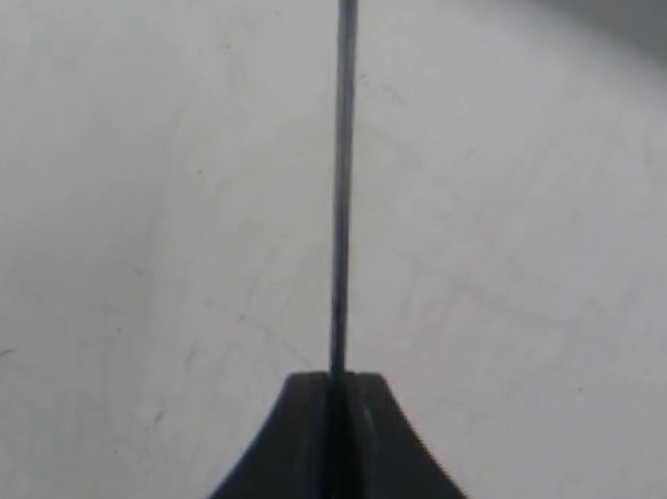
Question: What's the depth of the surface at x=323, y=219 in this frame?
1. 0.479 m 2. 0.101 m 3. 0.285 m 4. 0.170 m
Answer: 4. 0.170 m

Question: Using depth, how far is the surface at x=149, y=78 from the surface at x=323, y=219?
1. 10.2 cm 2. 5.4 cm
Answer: 2. 5.4 cm

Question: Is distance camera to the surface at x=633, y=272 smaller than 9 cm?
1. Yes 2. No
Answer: 2. No

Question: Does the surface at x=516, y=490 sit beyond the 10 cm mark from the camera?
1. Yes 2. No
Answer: 1. Yes

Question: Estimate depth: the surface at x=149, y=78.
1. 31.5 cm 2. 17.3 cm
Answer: 2. 17.3 cm

